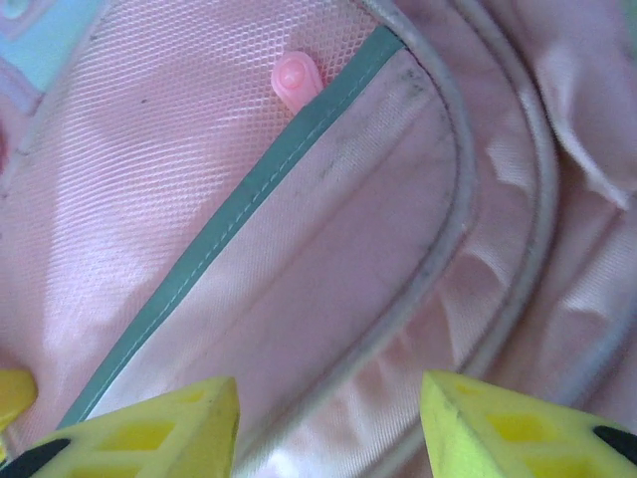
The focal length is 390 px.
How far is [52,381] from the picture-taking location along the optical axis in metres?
0.156

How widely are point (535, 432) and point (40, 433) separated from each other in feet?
0.607

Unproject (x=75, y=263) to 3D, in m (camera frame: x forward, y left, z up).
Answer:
(0.146, 0.094, -0.009)

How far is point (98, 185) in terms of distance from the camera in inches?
5.58

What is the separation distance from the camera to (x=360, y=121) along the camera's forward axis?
12.1 centimetres

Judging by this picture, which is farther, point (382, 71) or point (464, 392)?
point (382, 71)

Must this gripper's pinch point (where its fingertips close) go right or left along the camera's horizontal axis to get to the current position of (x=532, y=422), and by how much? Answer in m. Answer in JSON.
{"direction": "right", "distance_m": 0.037}

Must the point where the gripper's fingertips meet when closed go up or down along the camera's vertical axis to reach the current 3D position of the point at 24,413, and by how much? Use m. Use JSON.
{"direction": "down", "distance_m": 0.038}

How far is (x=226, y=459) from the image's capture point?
3.33 inches

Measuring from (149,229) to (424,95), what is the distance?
0.103 metres

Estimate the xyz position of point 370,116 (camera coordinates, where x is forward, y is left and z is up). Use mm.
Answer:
(121, -16, 39)

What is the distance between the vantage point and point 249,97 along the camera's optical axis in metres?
0.132

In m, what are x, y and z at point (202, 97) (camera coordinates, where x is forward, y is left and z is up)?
(0.134, 0.041, 0.050)

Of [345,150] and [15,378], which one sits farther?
[15,378]

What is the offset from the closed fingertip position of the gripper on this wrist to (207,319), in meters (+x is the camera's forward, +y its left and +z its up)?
(0.038, 0.040, 0.010)

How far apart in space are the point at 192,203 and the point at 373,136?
0.065 metres

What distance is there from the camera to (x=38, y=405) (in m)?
0.162

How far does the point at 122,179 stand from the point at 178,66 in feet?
0.148

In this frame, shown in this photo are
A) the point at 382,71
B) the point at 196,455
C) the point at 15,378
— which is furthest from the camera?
the point at 15,378

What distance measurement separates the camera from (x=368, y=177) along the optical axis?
0.124 metres

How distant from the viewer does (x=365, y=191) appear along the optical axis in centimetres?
12.5

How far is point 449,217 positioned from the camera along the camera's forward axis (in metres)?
0.118

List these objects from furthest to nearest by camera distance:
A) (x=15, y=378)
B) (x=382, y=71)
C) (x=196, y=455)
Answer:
1. (x=15, y=378)
2. (x=382, y=71)
3. (x=196, y=455)

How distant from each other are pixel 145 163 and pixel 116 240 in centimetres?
3.0

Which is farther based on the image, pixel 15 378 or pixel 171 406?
pixel 15 378

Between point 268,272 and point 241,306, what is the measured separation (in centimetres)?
1.5

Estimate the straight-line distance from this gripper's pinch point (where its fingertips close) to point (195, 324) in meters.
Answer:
0.059
